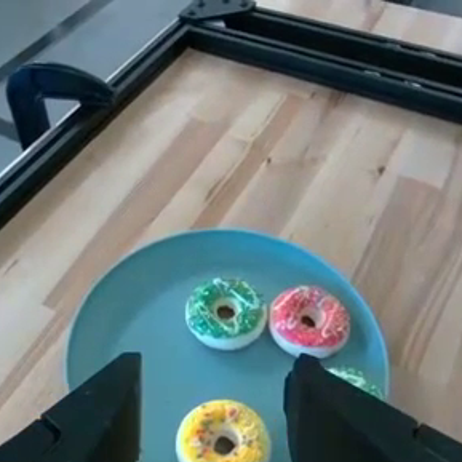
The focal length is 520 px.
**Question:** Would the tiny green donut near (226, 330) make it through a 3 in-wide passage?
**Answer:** Yes.

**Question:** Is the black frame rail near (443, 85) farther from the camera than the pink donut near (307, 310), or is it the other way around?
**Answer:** black frame rail

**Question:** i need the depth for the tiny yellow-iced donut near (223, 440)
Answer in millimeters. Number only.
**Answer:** 280

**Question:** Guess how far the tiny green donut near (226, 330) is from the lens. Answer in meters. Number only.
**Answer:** 0.316

